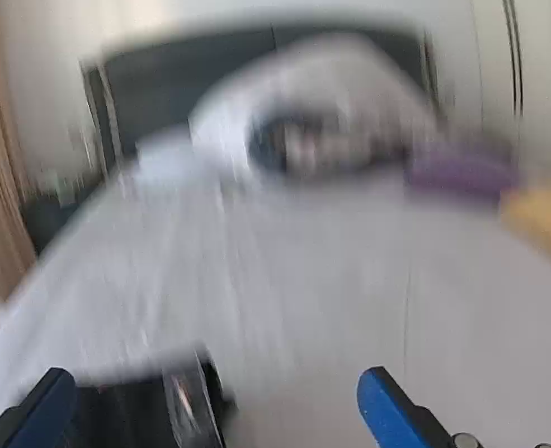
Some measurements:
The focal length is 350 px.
Operator: Which one is less deep in the scene, the point at (10, 75) or the white bed at (327, 285)?
Robot: The white bed at (327, 285), I think.
Operator: depth check: the point at (427, 353) vs the point at (197, 98), which is farther
Robot: The point at (197, 98) is further.
Operator: Give me the depth of the point at (290, 292). (in inches)
Robot: The depth is 20.5 in.
Operator: How far is the point at (207, 270) from where the picture was taken? (in inches)
Robot: Close to 24.0 in.
Operator: The point at (166, 149) or the point at (353, 168): which one is farther away from the camera?
Robot: The point at (166, 149), it's more distant.
